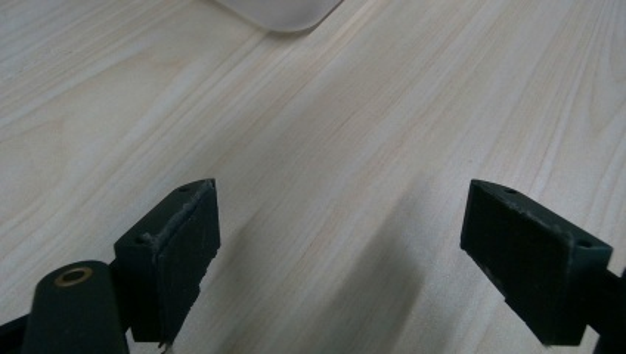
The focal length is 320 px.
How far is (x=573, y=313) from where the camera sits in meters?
0.063

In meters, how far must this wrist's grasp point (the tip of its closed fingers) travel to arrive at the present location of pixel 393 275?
0.035

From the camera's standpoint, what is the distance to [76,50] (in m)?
0.143

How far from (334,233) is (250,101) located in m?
0.069

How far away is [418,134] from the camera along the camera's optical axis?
143mm

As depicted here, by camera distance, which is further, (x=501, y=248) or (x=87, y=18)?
(x=87, y=18)

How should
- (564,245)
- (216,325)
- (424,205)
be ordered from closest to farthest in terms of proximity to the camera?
(564,245) → (216,325) → (424,205)

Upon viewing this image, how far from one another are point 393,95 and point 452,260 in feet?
0.254

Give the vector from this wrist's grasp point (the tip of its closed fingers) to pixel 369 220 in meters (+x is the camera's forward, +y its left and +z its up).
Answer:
(0.012, -0.013, -0.009)

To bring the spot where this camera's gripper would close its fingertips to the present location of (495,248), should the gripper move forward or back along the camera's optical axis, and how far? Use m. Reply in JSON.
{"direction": "back", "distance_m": 0.032}

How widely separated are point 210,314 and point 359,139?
0.089 m

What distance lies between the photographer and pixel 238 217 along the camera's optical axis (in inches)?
4.79

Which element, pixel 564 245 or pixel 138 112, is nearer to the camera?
pixel 564 245

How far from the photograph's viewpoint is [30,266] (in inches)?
4.28

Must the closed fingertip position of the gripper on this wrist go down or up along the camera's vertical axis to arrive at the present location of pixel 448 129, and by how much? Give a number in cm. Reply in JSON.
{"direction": "up", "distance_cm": 2.9}

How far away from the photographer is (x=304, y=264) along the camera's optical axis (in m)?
0.117

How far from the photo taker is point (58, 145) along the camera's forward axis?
126mm

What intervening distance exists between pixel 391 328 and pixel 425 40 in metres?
0.139

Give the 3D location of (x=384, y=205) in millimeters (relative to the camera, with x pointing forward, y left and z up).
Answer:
(128, -29, -11)

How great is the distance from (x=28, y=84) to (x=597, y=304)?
200 millimetres

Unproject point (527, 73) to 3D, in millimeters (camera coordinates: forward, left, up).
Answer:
(164, -110, 54)

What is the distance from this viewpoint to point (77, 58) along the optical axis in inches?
5.60

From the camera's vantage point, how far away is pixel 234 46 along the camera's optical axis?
0.501 feet

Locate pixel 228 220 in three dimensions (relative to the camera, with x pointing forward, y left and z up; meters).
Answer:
(0.121, 0.032, -0.016)

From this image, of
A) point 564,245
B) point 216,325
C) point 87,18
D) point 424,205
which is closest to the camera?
point 564,245

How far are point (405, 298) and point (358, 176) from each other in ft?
0.163

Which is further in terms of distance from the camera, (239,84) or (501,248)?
(239,84)
